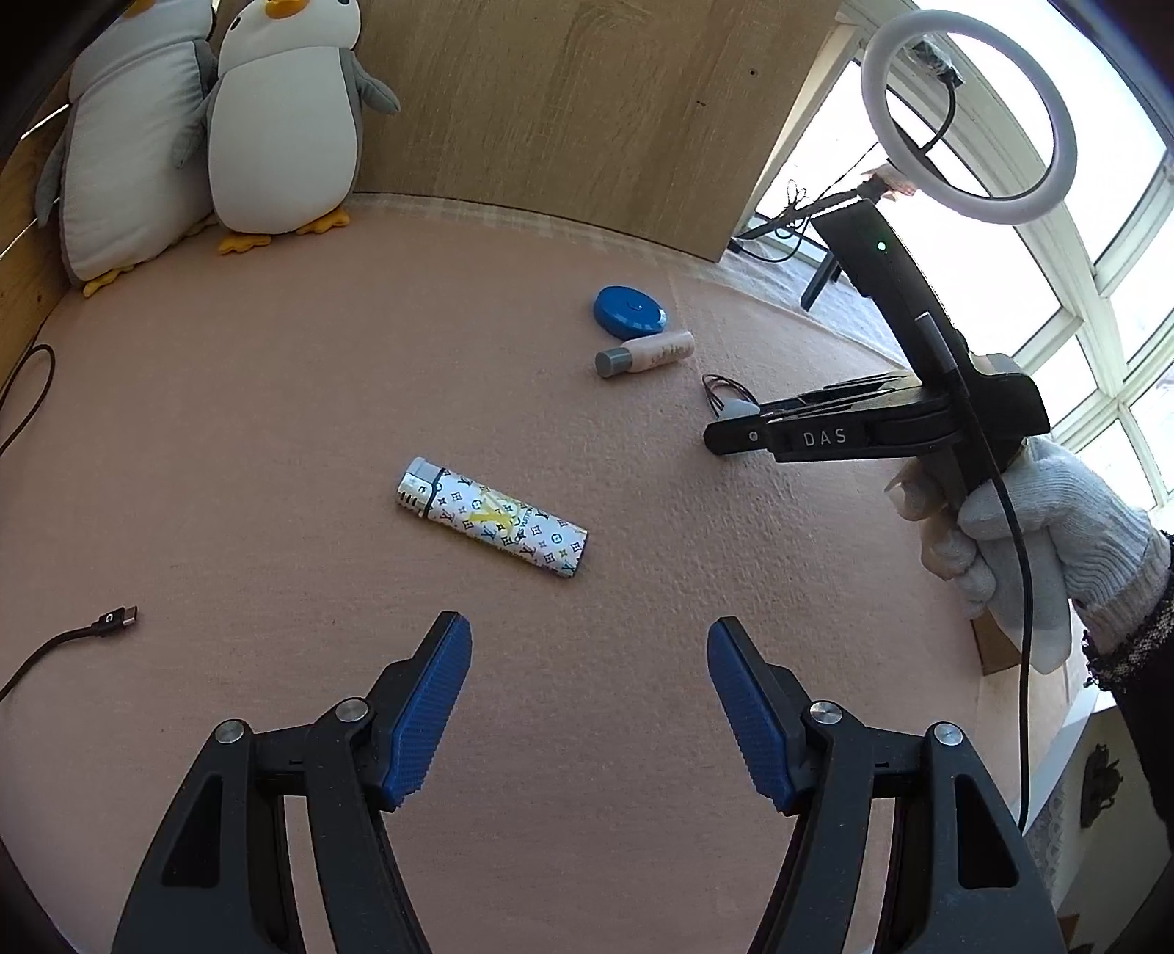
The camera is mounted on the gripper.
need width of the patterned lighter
Approximately 2.2 cm.

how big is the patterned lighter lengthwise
Best guess, 8.1 cm.

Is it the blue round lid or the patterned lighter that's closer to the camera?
The patterned lighter is in front.

